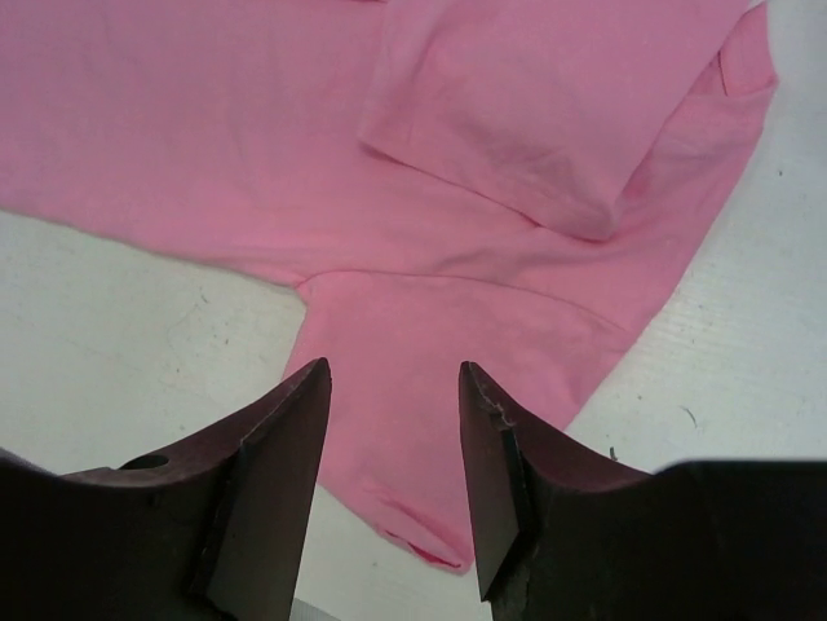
- How far does the hand need to go straight ahead to be even with the pink cloth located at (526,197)?
- 158 mm
- What lateral correction lines the TCP up with the pink cloth?
- Right 70 mm
